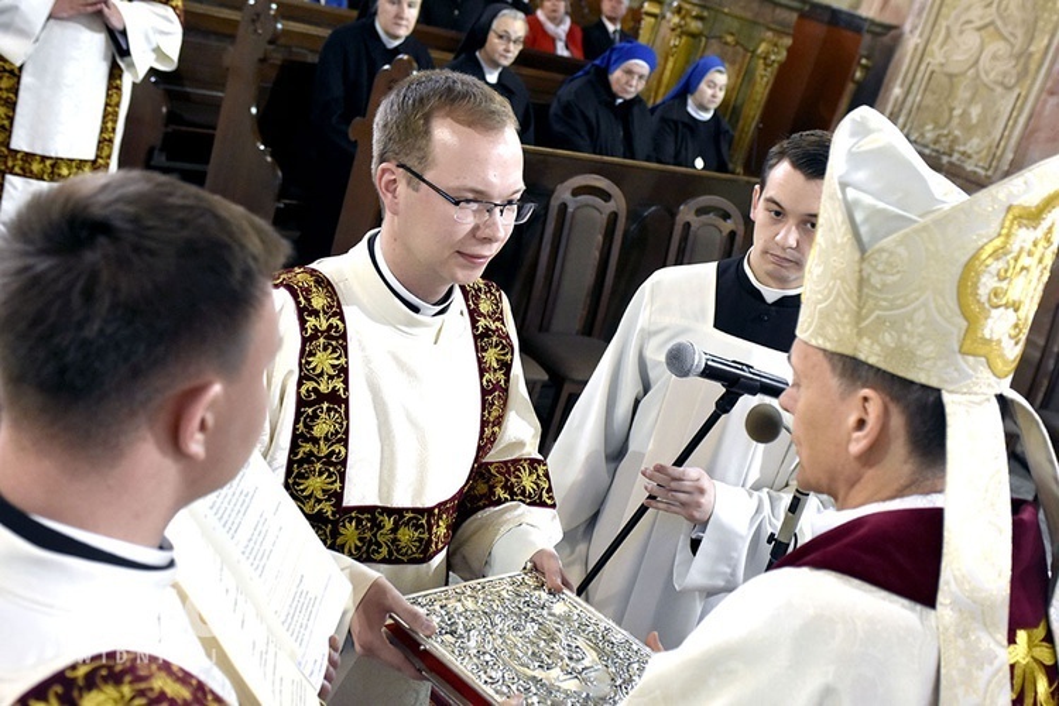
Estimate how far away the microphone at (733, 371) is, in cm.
219.5
